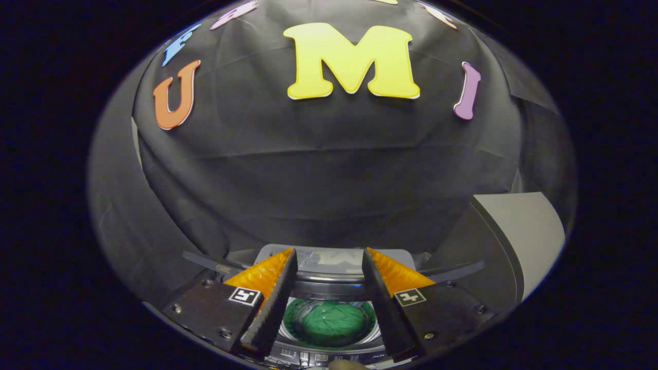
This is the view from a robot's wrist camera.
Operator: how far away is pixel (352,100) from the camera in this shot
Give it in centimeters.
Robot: 31.3 cm
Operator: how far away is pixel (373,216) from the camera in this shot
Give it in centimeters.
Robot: 49.6 cm
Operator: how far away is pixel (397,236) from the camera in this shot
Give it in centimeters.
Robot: 54.0 cm
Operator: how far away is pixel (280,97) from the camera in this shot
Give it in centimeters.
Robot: 30.1 cm
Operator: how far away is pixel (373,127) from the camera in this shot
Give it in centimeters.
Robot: 35.0 cm
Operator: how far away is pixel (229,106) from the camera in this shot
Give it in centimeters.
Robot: 29.7 cm
